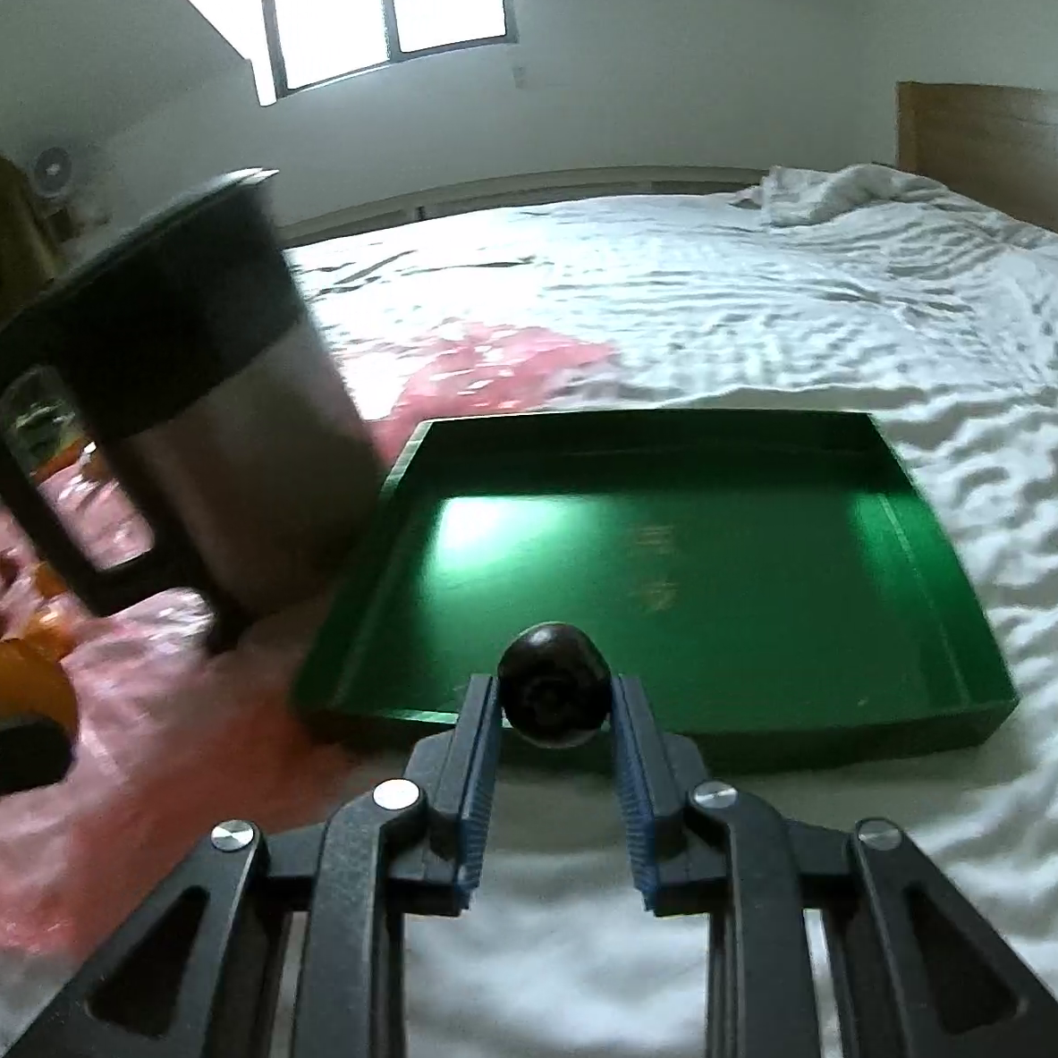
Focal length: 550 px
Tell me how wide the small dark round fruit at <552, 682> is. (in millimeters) roughly 24 mm
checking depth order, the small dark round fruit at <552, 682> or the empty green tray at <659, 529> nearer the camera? the small dark round fruit
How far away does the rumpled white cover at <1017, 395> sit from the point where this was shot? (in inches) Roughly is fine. roughly 13 in
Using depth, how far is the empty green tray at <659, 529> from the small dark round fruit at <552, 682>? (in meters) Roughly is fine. roughly 0.20 m
